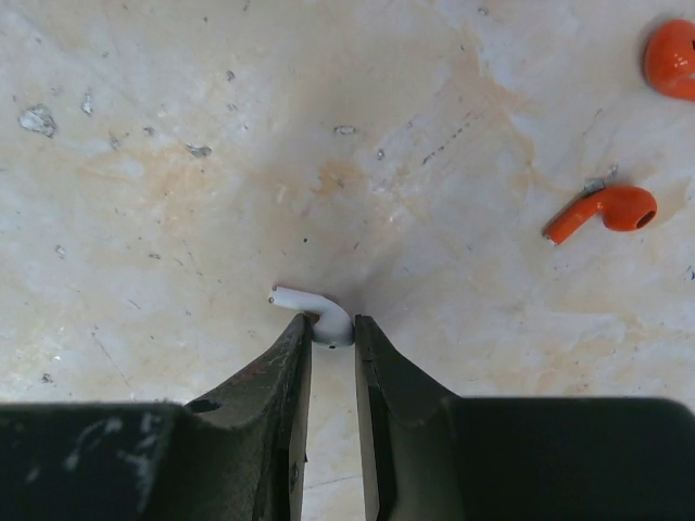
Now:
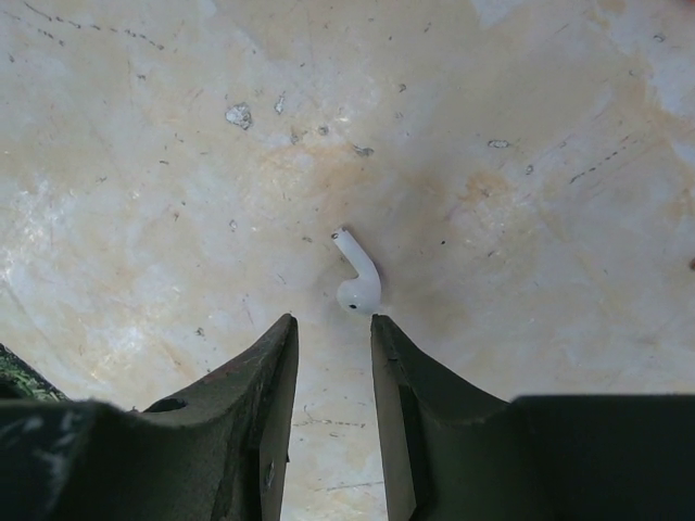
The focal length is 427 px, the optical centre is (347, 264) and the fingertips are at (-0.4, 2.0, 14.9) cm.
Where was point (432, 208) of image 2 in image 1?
[288, 205]
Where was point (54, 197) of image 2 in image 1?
out of view
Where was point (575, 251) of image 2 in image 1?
[437, 232]
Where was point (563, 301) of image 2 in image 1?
[434, 282]
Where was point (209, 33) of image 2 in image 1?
out of view
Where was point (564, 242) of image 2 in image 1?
[425, 224]
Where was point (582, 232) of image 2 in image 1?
[441, 213]
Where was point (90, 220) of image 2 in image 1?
out of view
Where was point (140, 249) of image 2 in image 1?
out of view
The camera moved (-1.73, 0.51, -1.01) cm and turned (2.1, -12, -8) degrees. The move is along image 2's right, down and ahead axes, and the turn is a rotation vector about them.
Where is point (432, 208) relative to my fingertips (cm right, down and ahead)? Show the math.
Match in image 1: (288, 205)
Lens distortion: small
Corrected for the turn = (288, 205) rotated by (-2.1, 12, 8) degrees = (385, 220)
Parallax in x = 385 - 432 = -47 px
Pixels from centre = 385 - 347 = 38 px
Depth = (focal length * move right - pixels from centre * move ahead) / parallax = (427 * (-1.73) - 38 * (-1.01)) / (-47) = (-738.71 - (-38.38)) / (-47) = -700.33 / (-47) = 14.9 cm
Right of the camera = (x - centre x) * depth / focal length = (432 - 347) * 14.9 / 427 = 3.0 cm
Down from the camera = (y - centre y) * depth / focal length = (208 - 264) * 14.9 / 427 = -2.0 cm
Offset = (right, down, depth) - fingertips = (3.0, -2.0, 14.9) - (-0.4, 2.0, 14.9) = (3.4, -4.0, 0.0) cm
Would the fingertips close on that exact spot? no
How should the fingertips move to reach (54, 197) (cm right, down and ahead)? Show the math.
Match in image 1: out of view, so can't triangulate
Depth: about 16.5 cm
Right of the camera: about -11.5 cm
Down from the camera: about -2.6 cm
Offset = (right, down, depth) - fingertips = (-11.5, -2.6, 16.5) - (-0.4, 2.0, 14.9) = (-11.1, -4.6, 1.6) cm
Would the fingertips close on that exact spot? no
